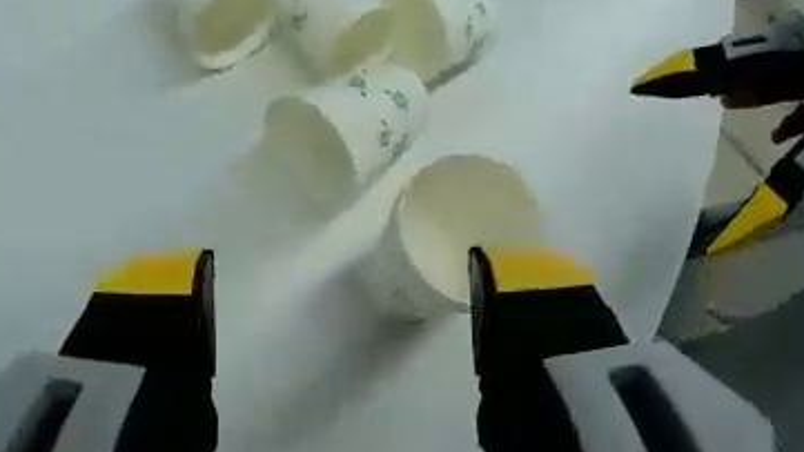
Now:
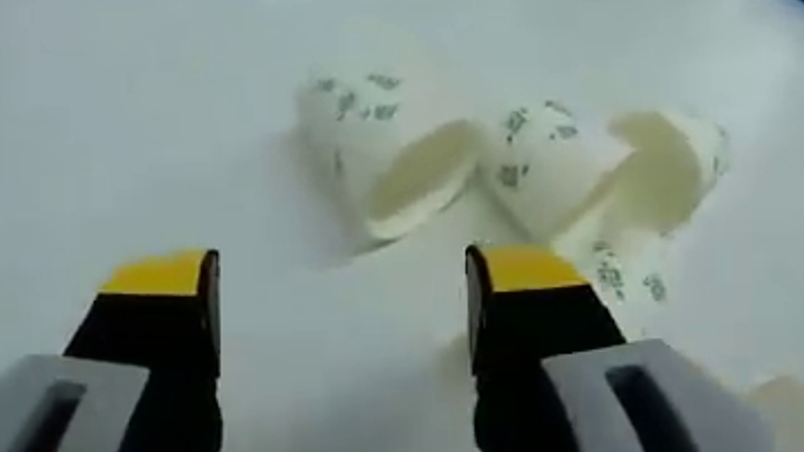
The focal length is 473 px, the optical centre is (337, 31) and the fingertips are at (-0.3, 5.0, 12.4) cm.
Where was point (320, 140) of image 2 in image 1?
[163, 2]
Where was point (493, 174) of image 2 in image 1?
[288, 23]
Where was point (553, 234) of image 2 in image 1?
[327, 64]
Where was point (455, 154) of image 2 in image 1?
[258, 8]
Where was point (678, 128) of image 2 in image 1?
out of view
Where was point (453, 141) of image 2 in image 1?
out of view
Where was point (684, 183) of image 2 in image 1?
[434, 39]
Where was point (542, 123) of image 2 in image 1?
out of view
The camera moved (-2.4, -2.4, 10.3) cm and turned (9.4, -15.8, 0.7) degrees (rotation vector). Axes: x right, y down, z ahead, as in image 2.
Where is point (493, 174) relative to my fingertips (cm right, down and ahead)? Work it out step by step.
Match in image 1: (288, 23)
Lens distortion: too large to triangulate
Depth ≈ 22.5 cm
Right of the camera ≈ 8.0 cm
Down from the camera ≈ 7.3 cm
Offset = (right, down, depth) - fingertips = (8.0, 7.3, 22.5) - (-0.3, 5.0, 12.4) = (8.3, 2.3, 10.1) cm
Between the fingers? no
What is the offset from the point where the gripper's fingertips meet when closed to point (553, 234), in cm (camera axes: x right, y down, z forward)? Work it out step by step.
Match in image 1: (327, 64)
Lens distortion: too large to triangulate
Depth ≈ 19.2 cm
Right of the camera ≈ 10.2 cm
Down from the camera ≈ 9.6 cm
Offset = (right, down, depth) - fingertips = (10.2, 9.6, 19.2) - (-0.3, 5.0, 12.4) = (10.5, 4.6, 6.8) cm
Between the fingers? no
